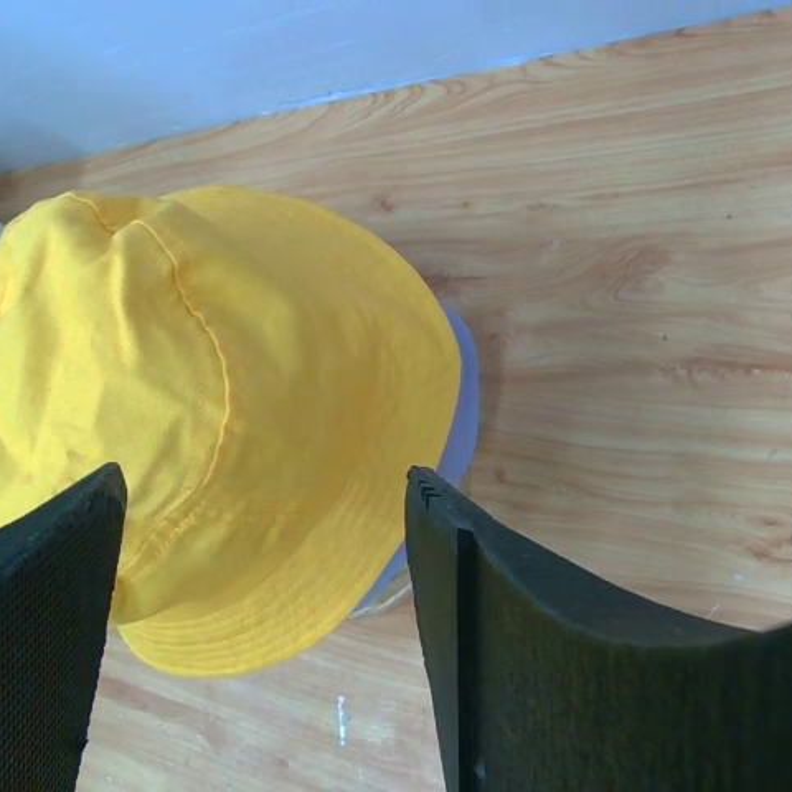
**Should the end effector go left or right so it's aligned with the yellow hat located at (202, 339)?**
left

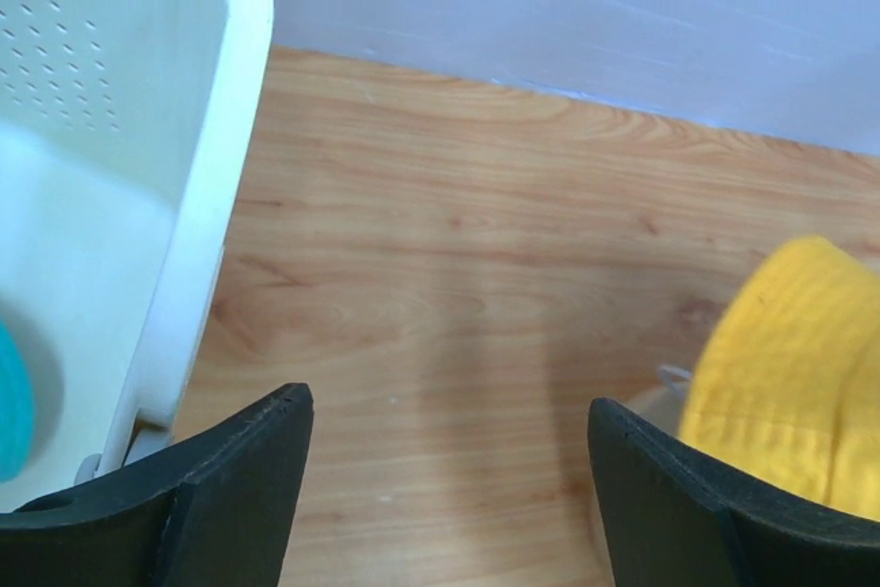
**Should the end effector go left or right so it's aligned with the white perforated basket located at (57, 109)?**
left

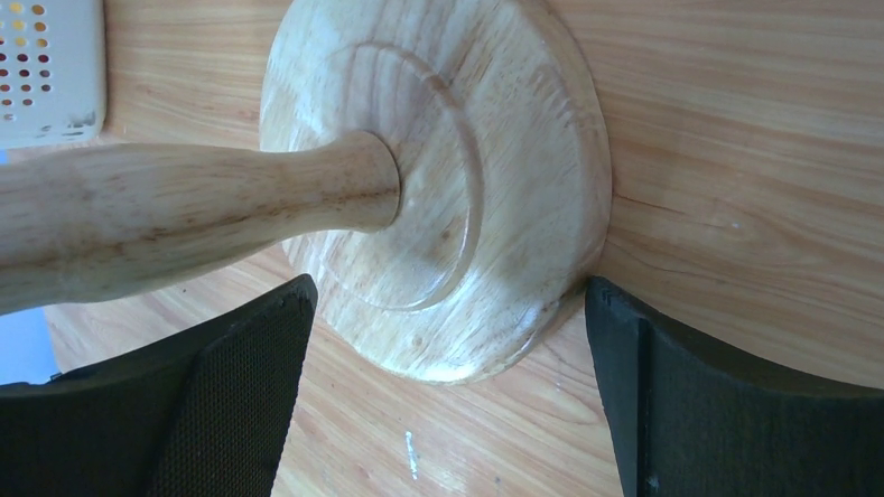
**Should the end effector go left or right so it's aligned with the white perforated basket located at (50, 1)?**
left

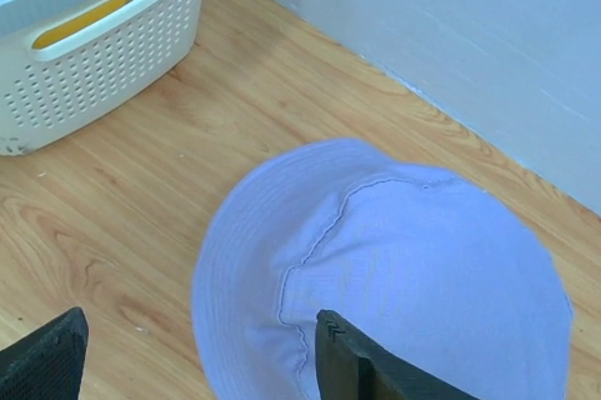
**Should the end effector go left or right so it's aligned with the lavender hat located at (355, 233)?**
right

